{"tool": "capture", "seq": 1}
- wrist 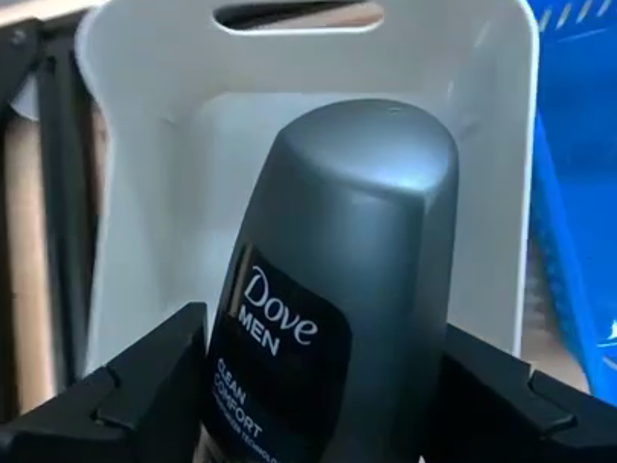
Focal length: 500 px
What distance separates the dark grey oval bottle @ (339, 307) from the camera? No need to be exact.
68mm

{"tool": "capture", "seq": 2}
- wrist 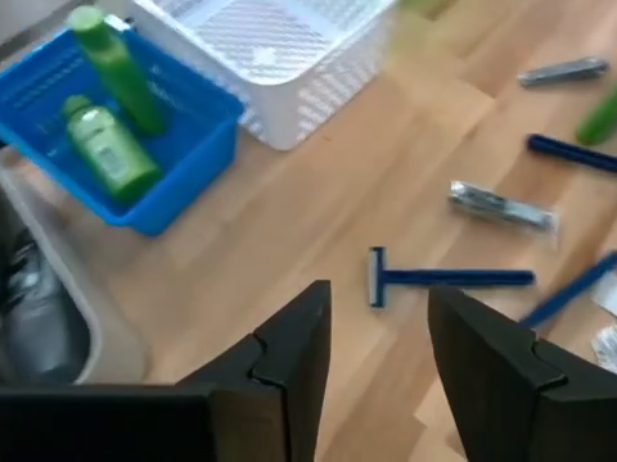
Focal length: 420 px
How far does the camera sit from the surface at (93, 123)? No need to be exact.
310mm

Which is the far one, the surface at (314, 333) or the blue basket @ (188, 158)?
the blue basket @ (188, 158)

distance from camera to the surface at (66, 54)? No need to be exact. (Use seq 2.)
322mm

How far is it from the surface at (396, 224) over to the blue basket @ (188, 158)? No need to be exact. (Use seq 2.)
148mm

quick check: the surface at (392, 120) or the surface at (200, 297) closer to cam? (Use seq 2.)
the surface at (200, 297)

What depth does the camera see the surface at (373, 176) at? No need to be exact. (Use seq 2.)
318mm

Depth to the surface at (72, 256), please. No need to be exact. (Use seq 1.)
215mm

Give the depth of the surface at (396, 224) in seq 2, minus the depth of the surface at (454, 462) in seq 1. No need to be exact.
222mm

